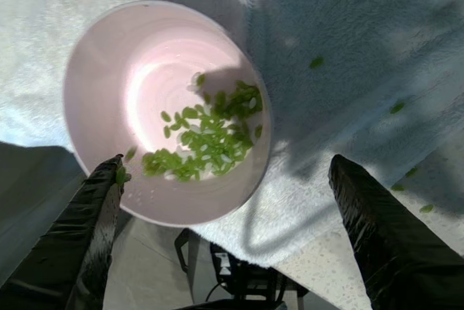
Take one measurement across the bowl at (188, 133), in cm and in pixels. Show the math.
True size: about 12.9 cm
Opposite edges: (85, 33), (251, 194)
Size in the image = sqrt((251 - 85)^2 + (194 - 33)^2) = 231 px
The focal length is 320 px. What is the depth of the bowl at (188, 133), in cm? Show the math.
Depth = focal length * true size / size in the image = 320 * 12.9 / 231 = 17.9 cm
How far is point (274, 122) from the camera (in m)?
0.191
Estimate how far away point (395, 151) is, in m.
0.184
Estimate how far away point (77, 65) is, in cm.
17.8
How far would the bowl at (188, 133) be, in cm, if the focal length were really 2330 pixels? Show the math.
Depth = focal length * true size / size in the image = 2330 * 12.9 / 231 = 130.1 cm
